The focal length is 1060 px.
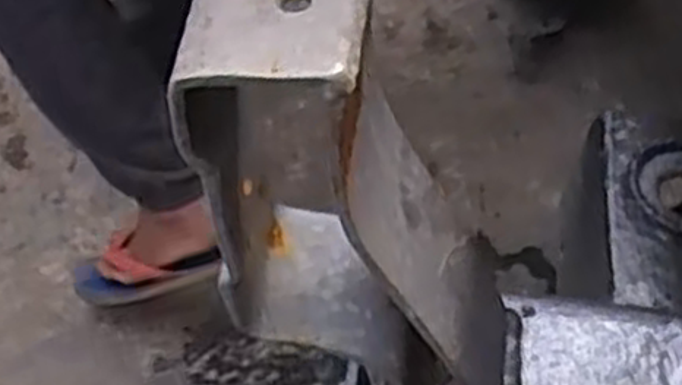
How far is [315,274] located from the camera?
34.8 cm

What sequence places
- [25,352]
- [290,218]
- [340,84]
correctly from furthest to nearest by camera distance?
[25,352] > [290,218] > [340,84]

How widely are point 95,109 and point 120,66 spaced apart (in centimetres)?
5.8

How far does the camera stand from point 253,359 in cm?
143.1

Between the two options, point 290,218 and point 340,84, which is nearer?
point 340,84

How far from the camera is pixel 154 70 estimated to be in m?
1.23

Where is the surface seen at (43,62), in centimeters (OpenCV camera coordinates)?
(-33.6, -14.7, 119.0)

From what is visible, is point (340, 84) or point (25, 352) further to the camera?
point (25, 352)

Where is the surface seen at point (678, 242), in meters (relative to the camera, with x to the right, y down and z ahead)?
(0.143, 0.021, 0.452)

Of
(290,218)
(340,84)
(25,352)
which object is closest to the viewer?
(340,84)

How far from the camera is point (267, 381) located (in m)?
1.42

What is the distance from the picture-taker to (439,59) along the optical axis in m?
1.74

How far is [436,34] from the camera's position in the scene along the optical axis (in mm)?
1787

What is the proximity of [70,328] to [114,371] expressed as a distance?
9.1cm

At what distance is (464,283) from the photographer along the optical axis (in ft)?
1.15

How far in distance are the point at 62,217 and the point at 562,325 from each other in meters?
1.29

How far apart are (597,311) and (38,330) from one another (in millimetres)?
1192

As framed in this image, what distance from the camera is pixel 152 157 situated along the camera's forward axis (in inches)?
49.54

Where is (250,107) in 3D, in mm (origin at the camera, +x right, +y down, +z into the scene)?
(-24, -23, 285)

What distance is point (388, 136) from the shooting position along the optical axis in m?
0.30

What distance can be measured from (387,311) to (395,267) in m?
0.05
